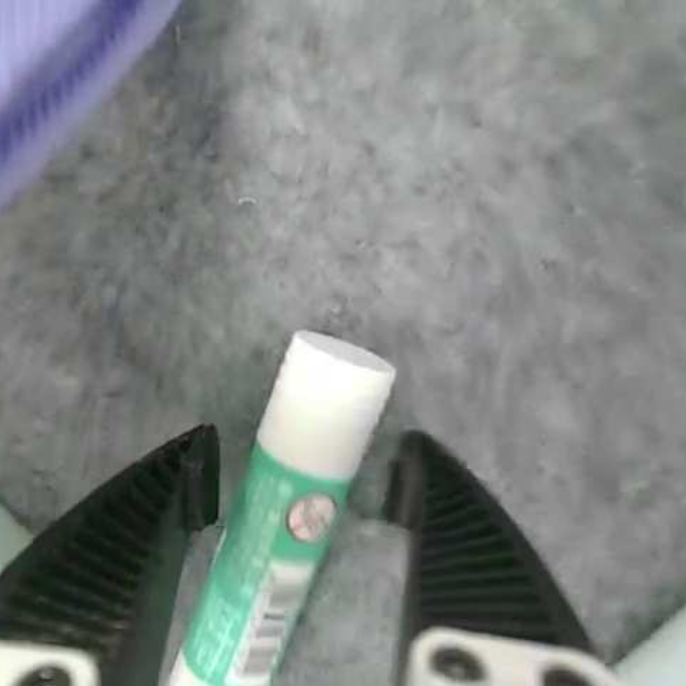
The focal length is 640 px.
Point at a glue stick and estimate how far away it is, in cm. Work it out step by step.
Position in the image: (333, 386)
Edges: (234, 505), (328, 539)
Span in the image = √((328 − 234)² + (539 − 505)²) = 100 px
True span ≈ 1.9 cm
Distance from the camera = focal length × true span ÷ span in the image = 640 × 1.9 ÷ 100 = 12.2 cm
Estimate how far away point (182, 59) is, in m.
0.114
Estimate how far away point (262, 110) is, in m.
0.117
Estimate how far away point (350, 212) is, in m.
0.122
